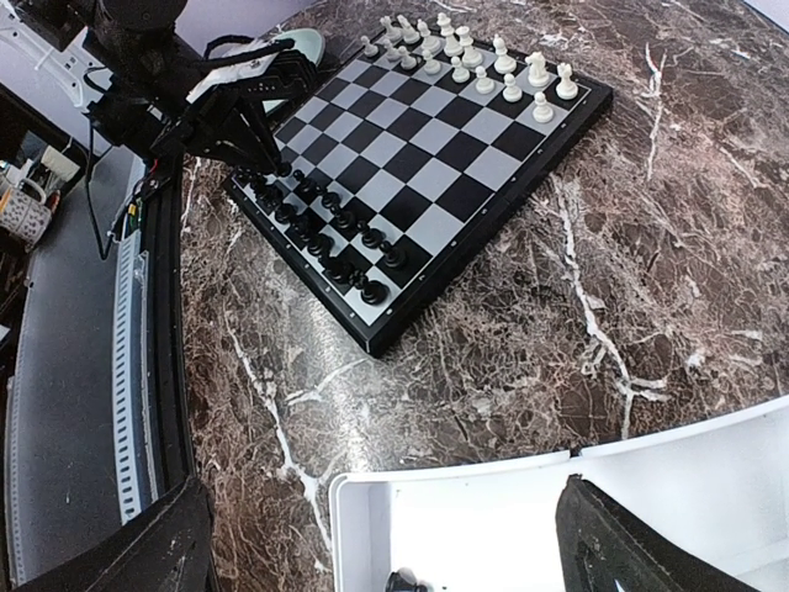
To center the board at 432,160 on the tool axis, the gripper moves 37 mm to the right and 46 mm up.
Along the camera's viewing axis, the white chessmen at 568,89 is 283 mm out.
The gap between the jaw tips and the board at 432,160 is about 277 mm.
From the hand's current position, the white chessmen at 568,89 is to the right.
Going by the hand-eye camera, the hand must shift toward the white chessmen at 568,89 up.
